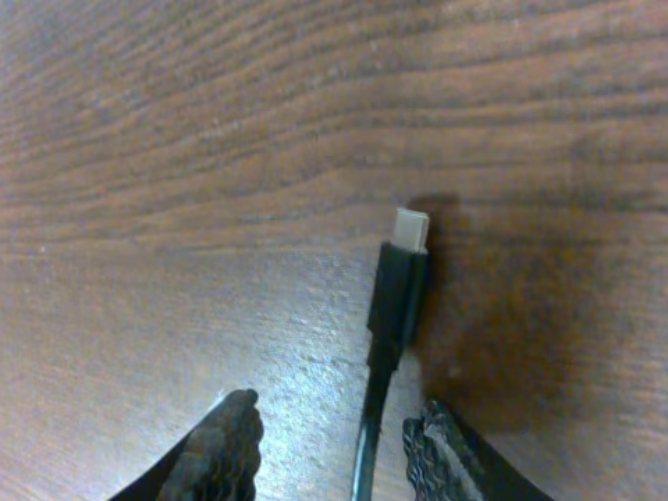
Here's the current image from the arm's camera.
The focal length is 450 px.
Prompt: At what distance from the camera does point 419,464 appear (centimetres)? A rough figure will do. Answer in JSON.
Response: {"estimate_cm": 10}

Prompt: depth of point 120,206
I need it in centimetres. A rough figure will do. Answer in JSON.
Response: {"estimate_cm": 16}

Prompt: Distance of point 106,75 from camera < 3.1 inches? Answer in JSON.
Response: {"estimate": false}

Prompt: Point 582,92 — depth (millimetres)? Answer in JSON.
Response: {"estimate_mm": 72}

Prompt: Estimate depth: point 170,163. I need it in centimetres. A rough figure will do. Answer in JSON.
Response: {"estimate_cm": 13}

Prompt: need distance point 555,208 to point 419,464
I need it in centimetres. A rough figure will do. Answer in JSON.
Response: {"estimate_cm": 6}

